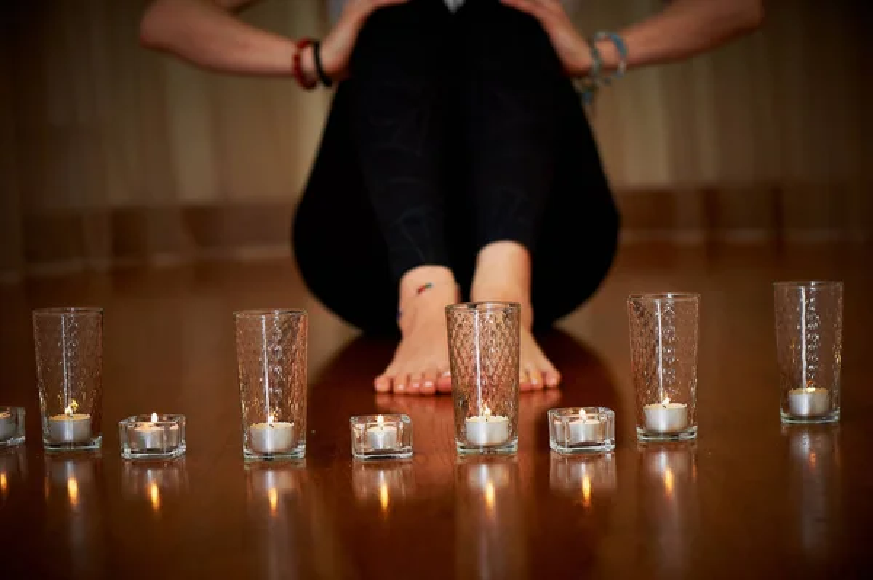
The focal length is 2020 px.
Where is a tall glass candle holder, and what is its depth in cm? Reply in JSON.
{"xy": [272, 381], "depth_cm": 179.7}
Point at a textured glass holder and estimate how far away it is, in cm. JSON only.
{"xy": [485, 375], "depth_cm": 179.6}
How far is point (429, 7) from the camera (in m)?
2.463
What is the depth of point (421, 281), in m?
2.312
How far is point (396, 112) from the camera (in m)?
2.359
